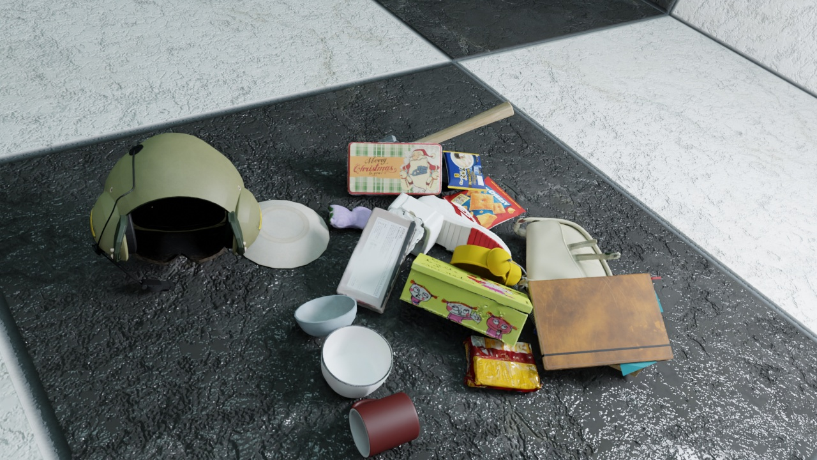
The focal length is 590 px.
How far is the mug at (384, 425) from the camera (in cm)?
89.1
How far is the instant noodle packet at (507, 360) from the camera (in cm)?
102.2
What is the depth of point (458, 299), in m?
1.015
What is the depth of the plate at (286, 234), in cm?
115.0
